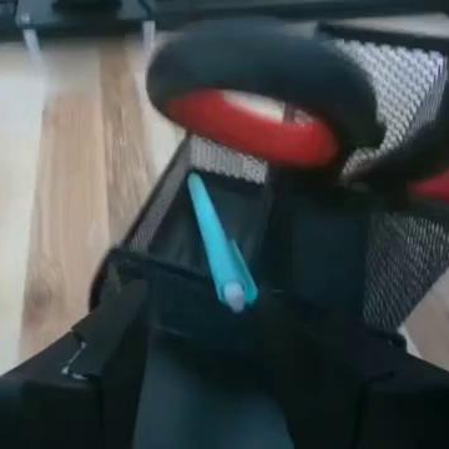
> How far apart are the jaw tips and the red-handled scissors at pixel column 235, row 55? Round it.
The red-handled scissors at pixel column 235, row 55 is 7 cm away.
